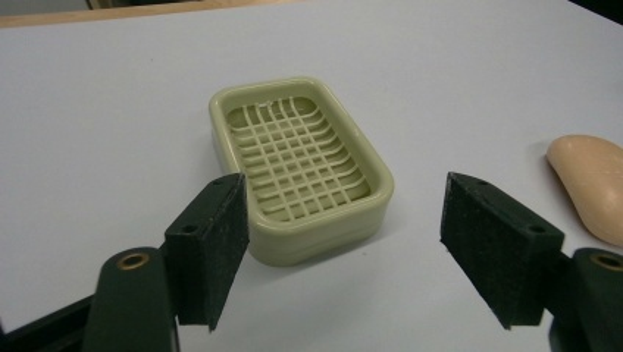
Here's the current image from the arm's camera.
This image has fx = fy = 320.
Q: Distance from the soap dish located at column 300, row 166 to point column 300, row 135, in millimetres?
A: 35 millimeters.
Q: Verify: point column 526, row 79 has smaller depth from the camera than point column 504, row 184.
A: No.
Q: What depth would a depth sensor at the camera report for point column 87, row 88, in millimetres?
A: 256 millimeters.
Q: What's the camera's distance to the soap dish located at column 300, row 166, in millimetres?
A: 200 millimeters.
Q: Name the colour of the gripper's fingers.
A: Black
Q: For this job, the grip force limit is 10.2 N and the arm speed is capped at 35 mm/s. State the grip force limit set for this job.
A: The grip force limit is 10.2 N.
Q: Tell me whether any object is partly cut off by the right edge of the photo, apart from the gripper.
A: Yes, one is
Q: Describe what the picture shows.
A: A pale green dish with a grid-like insert sits on a white table between two black gripper fingers, with a smooth tan object at the right edge.
